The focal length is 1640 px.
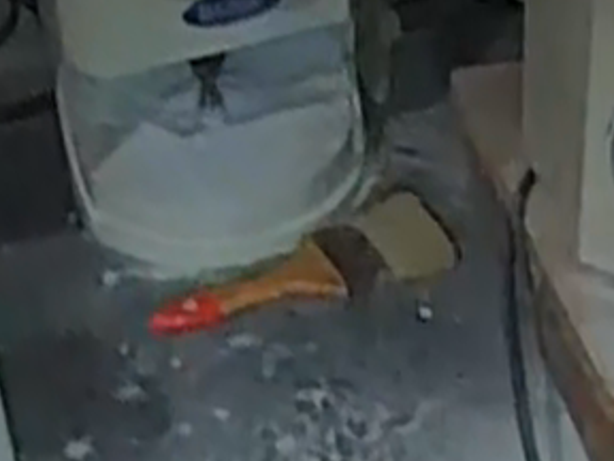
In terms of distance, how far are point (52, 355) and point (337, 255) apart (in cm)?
19.3

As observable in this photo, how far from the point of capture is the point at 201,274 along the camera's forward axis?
107.2cm

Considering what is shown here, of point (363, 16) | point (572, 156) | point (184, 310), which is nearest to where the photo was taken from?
point (572, 156)

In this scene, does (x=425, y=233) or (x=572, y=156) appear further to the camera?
(x=425, y=233)

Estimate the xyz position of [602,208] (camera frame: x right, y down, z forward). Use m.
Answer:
(0.159, -0.012, 0.896)

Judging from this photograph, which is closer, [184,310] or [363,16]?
[184,310]

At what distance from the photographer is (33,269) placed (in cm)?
106.1

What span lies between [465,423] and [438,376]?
47mm

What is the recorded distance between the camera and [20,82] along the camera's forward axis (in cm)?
120.7

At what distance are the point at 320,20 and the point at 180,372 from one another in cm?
24.3

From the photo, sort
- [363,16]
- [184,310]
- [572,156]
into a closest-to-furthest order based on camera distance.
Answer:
1. [572,156]
2. [184,310]
3. [363,16]

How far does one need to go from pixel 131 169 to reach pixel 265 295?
0.135m

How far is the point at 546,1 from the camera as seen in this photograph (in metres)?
1.003

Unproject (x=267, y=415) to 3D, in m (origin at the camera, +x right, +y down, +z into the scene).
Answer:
(-0.023, 0.109, 0.964)

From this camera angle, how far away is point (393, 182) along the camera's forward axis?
112.5cm

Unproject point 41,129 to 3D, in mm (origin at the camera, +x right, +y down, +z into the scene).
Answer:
(-182, -69, 1117)

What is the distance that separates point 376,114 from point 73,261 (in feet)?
0.778

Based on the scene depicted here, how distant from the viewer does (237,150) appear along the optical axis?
111.7cm

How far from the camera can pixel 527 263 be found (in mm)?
954

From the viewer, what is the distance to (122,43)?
1.016 metres

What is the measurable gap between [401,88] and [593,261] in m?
0.292

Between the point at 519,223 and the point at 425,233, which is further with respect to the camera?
the point at 425,233

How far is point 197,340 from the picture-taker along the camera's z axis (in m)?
1.013
